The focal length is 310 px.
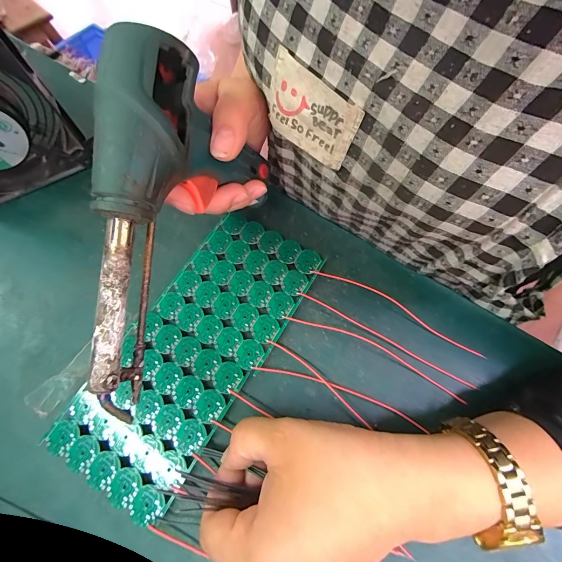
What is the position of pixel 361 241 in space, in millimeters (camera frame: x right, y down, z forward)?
(69, -34, 264)

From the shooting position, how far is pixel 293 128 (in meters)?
0.179

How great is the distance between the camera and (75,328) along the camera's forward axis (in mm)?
245

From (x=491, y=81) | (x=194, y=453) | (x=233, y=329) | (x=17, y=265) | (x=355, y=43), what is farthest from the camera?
(x=17, y=265)

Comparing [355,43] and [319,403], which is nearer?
[355,43]

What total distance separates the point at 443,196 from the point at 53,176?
1.121 feet

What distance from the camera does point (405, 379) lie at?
0.221 m

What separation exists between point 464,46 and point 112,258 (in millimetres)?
166

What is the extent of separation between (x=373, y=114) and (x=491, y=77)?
0.047 metres

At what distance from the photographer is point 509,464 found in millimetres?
141

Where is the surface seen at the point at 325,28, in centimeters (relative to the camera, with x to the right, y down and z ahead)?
(2.0, -11.6, 14.1)

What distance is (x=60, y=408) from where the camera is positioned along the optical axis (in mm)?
218

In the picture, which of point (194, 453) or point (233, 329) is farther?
point (233, 329)

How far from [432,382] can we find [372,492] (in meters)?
0.111

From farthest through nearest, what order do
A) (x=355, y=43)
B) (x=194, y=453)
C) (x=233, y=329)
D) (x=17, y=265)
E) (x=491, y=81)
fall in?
(x=17, y=265), (x=233, y=329), (x=194, y=453), (x=355, y=43), (x=491, y=81)

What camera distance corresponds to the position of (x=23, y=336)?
0.786 feet

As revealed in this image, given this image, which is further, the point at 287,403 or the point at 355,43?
the point at 287,403

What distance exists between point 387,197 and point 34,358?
0.273 meters

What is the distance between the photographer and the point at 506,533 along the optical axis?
0.448ft

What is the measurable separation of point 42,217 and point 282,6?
0.276 meters

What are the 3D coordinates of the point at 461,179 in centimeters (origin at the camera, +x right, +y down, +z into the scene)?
(7.3, -4.1, 12.5)

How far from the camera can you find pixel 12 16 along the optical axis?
952 millimetres

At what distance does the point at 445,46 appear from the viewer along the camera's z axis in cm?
11.7
